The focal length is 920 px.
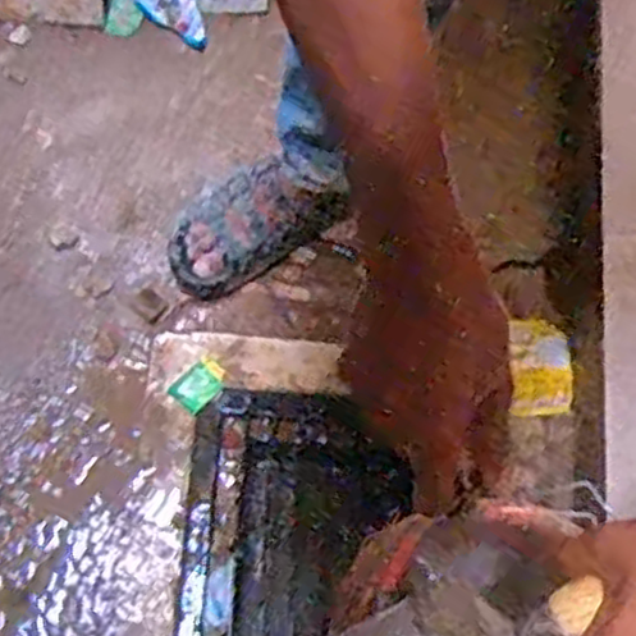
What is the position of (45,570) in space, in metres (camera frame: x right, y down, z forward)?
(-0.296, 0.274, 0.965)

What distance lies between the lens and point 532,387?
104.7cm

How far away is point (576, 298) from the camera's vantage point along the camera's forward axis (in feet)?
3.487

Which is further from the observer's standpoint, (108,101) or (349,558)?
(108,101)

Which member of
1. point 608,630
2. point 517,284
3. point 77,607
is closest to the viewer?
point 608,630

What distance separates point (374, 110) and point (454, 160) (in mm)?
113

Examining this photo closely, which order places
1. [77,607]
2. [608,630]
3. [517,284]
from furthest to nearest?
[517,284] → [77,607] → [608,630]

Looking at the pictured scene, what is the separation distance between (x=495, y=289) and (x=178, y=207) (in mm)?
390

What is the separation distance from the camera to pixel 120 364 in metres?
1.043

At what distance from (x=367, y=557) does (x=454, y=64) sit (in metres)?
0.566

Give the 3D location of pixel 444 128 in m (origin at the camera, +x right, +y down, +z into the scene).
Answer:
(0.143, -0.215, 1.078)

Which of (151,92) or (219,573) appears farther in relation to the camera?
(151,92)

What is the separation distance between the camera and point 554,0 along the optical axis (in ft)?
3.545

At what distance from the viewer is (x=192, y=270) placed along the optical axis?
3.455ft

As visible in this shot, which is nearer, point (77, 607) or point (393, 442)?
point (77, 607)

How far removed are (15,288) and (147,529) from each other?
1.047 feet

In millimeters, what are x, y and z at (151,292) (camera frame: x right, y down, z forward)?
(-196, -29, 1076)

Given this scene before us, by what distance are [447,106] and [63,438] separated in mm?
573

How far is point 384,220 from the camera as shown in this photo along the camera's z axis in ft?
3.621

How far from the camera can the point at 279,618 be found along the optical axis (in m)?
1.001

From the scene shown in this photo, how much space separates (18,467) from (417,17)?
661 mm

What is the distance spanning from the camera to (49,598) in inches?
37.68

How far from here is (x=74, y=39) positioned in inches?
45.98
